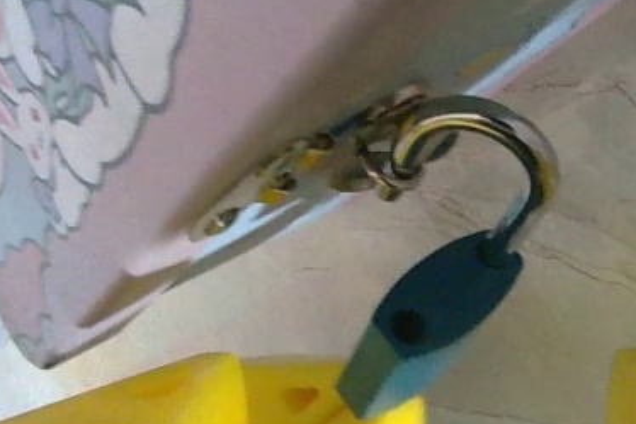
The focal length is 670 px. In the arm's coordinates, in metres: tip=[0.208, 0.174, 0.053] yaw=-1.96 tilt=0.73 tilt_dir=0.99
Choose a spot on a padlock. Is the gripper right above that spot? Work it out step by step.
Padlock: at (436, 305)
Going straight down, the gripper lands at: (583, 258)
Gap right in the image ~ 0.000 m
Gap up in the image ~ 0.012 m, ignoring height (the point only appears below the landing spot because of the viewpoint)
Image right, in the arm's axes = (cos(yaw), sin(yaw)) = (cos(-1.96), sin(-1.96)) = (-0.379, -0.925)
Image up, in the arm's axes = (-sin(yaw), cos(yaw)) = (0.925, -0.379)
Move = gap right * image right + gap up * image up = 0.000 * (-0.379, -0.925) + 0.012 * (0.925, -0.379) = (0.011, -0.005) m
Goal = tip + move = (0.208, 0.174) + (0.011, -0.005) = (0.219, 0.169) m
Distance to move = sqrt(0.011**2 + (-0.005)**2) = 0.012 m
Lined up (within 0.02 m)? 0.012 < 0.02, so yes
